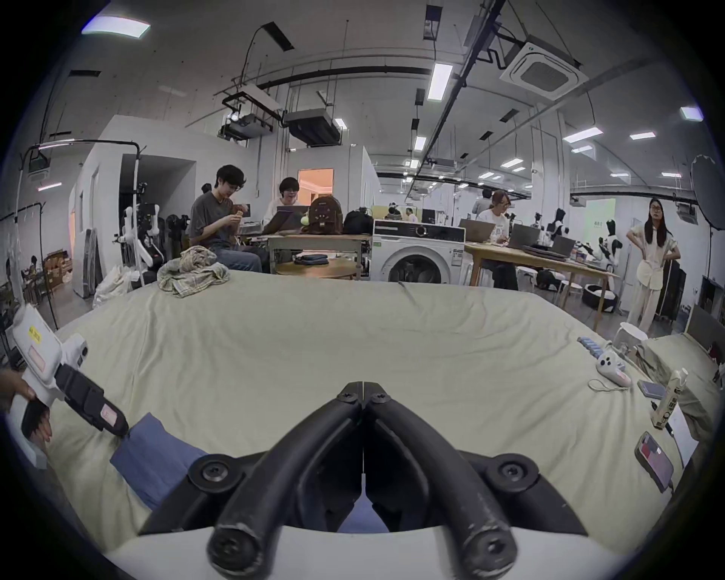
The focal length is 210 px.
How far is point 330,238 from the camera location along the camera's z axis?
4.391 feet

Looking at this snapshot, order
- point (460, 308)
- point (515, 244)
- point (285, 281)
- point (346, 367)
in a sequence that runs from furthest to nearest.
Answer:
point (515, 244) → point (285, 281) → point (460, 308) → point (346, 367)

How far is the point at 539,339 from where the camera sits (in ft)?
1.497

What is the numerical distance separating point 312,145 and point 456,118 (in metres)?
4.796

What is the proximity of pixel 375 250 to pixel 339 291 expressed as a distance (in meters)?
0.594

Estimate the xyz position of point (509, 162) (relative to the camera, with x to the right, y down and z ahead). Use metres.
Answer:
(4.879, -4.234, 5.171)

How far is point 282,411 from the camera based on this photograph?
0.267 metres

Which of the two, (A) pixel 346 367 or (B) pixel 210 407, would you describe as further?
(A) pixel 346 367

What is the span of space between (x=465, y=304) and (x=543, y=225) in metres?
5.775

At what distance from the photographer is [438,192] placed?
6913 mm

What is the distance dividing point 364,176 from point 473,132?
4.433 m

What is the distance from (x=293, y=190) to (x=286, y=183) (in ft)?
0.344

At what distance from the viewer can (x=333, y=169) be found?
549.7cm

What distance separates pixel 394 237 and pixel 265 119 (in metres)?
5.784

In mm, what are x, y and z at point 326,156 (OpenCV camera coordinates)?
(-1052, -3858, 5362)

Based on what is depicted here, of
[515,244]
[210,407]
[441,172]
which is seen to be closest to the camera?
[210,407]

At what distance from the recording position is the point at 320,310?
611 millimetres

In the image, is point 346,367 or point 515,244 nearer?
point 346,367

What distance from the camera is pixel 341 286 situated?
33.76 inches

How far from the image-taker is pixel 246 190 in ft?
16.080

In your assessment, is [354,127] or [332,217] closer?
[332,217]

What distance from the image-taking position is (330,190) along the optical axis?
577.6cm

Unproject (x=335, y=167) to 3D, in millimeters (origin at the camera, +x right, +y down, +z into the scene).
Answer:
(-785, -3506, 5473)
